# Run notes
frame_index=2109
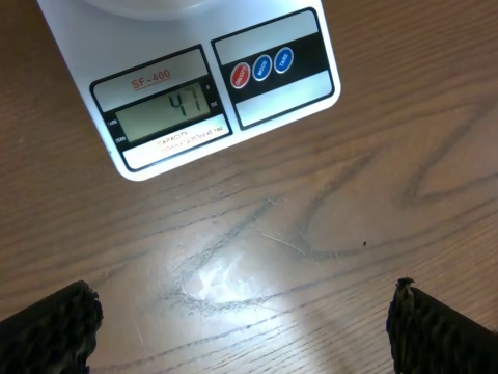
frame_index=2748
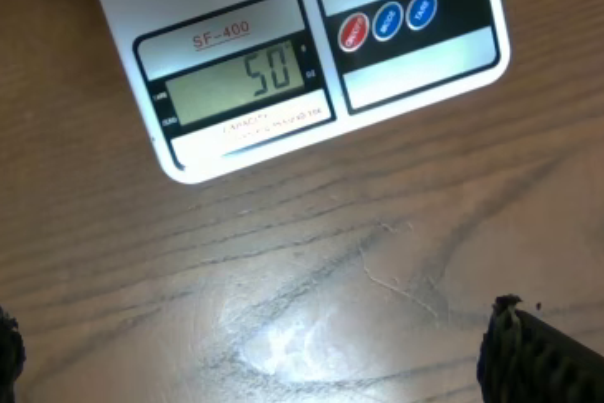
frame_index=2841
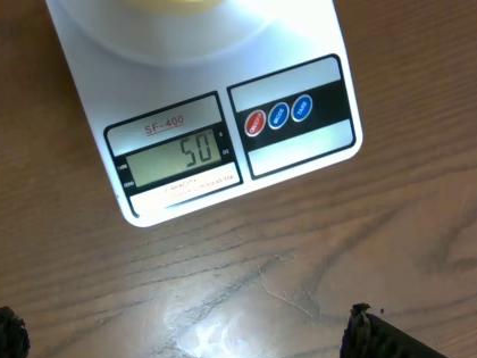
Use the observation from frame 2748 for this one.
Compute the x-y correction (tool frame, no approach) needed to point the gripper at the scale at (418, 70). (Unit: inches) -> 2.6 inches to the right / 0.2 inches up
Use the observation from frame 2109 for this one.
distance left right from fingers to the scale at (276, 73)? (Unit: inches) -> 0.7 inches to the right
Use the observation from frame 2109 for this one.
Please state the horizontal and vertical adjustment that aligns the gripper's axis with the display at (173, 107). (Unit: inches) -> 1.7 inches to the left / 1.1 inches up
